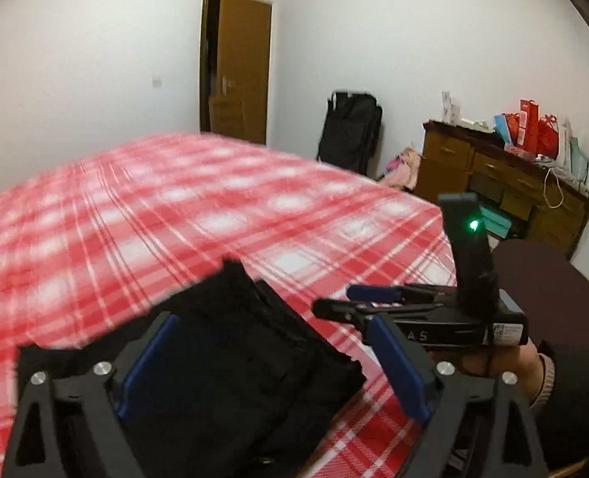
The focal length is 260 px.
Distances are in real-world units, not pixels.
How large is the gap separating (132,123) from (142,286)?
213.7cm

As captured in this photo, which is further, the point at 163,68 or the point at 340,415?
the point at 163,68

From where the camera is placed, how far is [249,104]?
7.816 ft

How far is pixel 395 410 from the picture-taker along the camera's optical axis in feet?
0.620

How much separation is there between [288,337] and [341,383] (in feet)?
0.230

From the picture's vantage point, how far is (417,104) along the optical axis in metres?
1.686

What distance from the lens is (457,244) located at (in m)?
0.152

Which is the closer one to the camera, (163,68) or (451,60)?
(451,60)

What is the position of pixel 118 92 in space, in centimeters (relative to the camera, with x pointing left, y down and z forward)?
(143.0, -124.9, 150.7)

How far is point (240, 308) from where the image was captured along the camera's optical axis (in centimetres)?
27.0

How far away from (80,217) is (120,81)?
1866 millimetres

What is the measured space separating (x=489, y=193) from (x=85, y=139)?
297.6cm

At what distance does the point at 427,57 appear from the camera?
4.739 ft

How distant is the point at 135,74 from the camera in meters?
1.547

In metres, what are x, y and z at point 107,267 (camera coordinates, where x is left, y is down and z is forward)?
(0.295, 0.045, 0.327)

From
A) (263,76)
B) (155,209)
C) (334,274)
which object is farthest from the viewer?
(263,76)

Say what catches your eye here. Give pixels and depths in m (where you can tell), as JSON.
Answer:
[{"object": "wooden dresser", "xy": [498, 186]}, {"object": "red plaid bed", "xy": [154, 219], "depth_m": 0.457}, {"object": "brown door", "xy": [238, 68], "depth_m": 2.096}, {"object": "black suitcase", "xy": [349, 131], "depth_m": 2.069}, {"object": "black pants", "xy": [238, 362], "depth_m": 0.214}]

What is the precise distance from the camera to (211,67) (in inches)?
78.26
